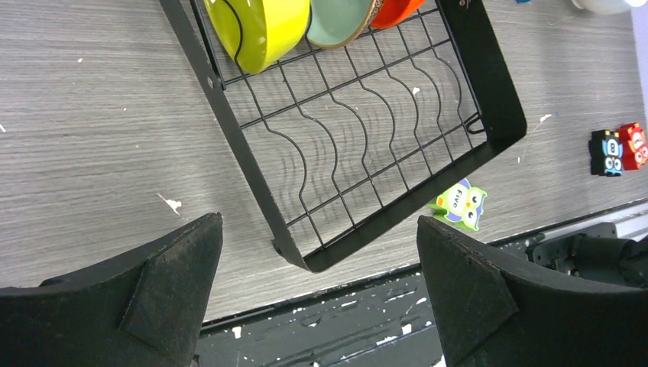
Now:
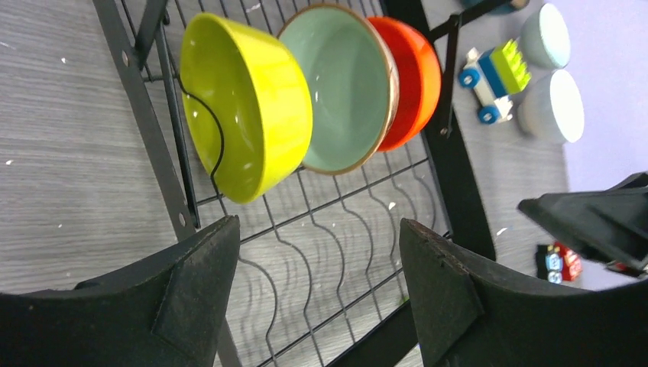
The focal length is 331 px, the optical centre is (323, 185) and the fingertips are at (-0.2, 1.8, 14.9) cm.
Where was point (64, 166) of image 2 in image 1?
[119, 62]
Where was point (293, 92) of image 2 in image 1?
out of view
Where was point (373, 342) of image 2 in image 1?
[399, 206]
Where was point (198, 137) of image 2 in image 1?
[220, 28]
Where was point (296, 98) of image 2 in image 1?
out of view
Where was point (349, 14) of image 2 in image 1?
out of view
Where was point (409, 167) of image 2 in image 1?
[429, 48]
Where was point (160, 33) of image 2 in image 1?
out of view
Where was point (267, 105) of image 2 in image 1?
out of view
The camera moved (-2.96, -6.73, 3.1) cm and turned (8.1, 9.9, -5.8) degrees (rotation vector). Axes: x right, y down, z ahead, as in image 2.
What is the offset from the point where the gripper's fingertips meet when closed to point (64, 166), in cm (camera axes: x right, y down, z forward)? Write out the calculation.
Match in image 1: (119, 62)
Lens distortion: small
Corrected for the turn = (119, 62) rotated by (-8.1, -9.9, 5.8) degrees = (56, 77)
Parallax in y = 77 - 166 = -89 px
Pixels from centre = 77 - 185 = -108 px
Depth = (focal length × move down - pixels from centre × move ahead) / parallax = (331 × (-6.73) - (-108) × 3.1) / (-89) = (-2227.63 - (-334.8)) / (-89) = -1892.83 / (-89) = 21.3 cm
Right of the camera ≈ -16.9 cm
Down from the camera ≈ -1.3 cm
From the fingertips = (right, down, depth) - fingertips = (-16.9, -1.3, 21.3) - (-0.2, 1.8, 14.9) = (-16.7, -3.1, 6.4) cm
Between the fingers? no
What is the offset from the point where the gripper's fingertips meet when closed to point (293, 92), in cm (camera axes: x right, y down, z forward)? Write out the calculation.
Match in image 1: out of view, so can't triangulate
Depth ≈ 17.9 cm
Right of the camera = (x - centre x) × depth / focal length = (293 - 323) × 17.9 / 331 = -1.6 cm
Down from the camera = (y - centre y) × depth / focal length = (92 - 185) × 17.9 / 331 = -5.0 cm
From the fingertips = (right, down, depth) - fingertips = (-1.6, -5.0, 17.9) - (-0.2, 1.8, 14.9) = (-1.4, -6.8, 3.0) cm
Between the fingers? no
